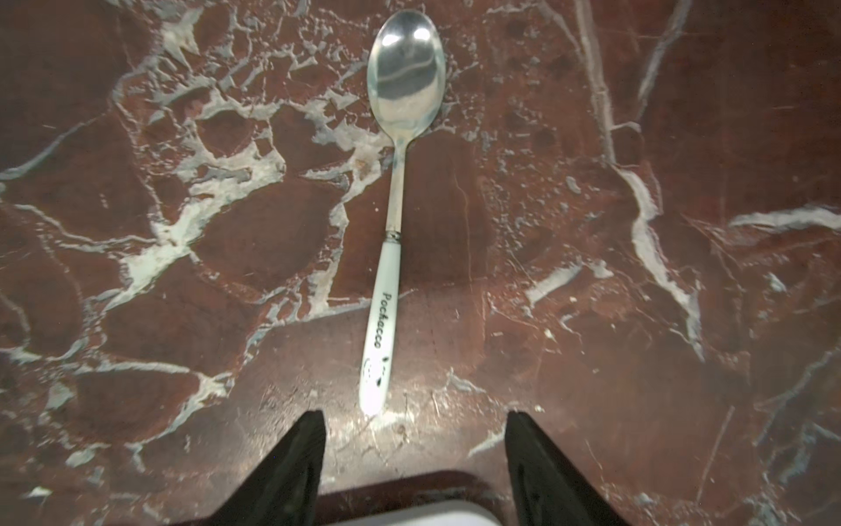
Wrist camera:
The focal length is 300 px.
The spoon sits 13.6 cm from the gripper's fingertips.
